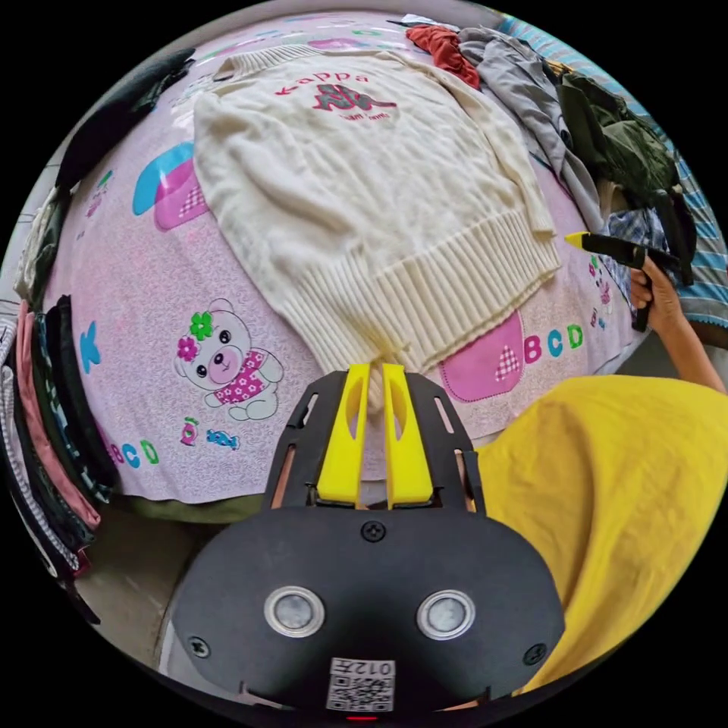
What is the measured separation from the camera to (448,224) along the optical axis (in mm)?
237

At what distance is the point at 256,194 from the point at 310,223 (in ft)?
0.305

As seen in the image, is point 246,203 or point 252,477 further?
point 252,477

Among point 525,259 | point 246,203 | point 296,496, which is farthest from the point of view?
point 525,259

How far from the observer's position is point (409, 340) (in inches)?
9.76

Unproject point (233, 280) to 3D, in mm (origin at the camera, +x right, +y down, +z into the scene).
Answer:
(-168, -112, 222)

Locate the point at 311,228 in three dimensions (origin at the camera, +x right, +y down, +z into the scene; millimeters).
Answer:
(-66, -168, 215)

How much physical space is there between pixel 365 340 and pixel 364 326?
0.054 ft

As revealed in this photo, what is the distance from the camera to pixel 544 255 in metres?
0.266

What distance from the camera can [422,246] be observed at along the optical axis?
0.233m

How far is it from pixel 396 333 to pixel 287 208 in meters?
0.205

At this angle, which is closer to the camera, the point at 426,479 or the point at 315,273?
the point at 426,479

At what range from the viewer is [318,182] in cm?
19.6

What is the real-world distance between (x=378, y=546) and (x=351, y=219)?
0.278m

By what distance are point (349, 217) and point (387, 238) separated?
52 millimetres

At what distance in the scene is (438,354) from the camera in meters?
0.261

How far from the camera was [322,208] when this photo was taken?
0.201 metres

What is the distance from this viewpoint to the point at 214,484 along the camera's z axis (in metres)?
0.259

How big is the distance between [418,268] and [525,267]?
20.0 cm

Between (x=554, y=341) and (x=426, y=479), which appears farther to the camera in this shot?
(x=554, y=341)

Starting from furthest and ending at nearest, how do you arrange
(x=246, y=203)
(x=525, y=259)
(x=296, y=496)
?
(x=525, y=259)
(x=246, y=203)
(x=296, y=496)

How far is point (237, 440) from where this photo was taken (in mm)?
258

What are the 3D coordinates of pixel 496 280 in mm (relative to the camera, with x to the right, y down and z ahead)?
(183, -128, 254)
